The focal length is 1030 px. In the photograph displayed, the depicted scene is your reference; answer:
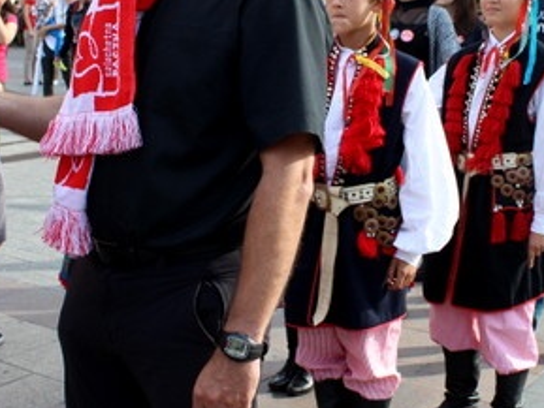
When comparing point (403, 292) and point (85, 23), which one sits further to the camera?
point (403, 292)

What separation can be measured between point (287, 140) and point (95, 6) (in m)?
0.55

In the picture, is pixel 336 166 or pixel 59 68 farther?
pixel 59 68

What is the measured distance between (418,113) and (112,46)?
5.27 ft

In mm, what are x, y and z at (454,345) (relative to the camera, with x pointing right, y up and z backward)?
(747, -577, -4190)

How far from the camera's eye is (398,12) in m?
5.76

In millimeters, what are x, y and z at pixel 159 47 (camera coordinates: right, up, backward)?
(-232, 323, -2136)

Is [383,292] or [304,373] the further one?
[304,373]

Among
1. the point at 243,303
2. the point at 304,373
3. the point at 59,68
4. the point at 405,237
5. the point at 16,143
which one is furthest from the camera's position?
the point at 59,68

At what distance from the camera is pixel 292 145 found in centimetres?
207

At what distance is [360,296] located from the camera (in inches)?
142

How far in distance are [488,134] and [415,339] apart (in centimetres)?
174

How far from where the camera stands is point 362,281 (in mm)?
3601

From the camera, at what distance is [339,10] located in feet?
11.8

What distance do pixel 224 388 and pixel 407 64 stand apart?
1.82 meters

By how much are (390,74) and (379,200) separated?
0.44m

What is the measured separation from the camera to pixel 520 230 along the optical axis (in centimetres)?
405

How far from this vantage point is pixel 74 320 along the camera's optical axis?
7.82 ft

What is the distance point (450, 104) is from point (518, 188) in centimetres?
48

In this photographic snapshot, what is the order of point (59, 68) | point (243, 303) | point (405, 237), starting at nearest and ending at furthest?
point (243, 303), point (405, 237), point (59, 68)

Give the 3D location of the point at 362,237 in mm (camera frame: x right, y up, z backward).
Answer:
(316, -118, -3592)

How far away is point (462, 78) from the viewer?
167 inches

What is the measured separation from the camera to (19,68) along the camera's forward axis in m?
25.0
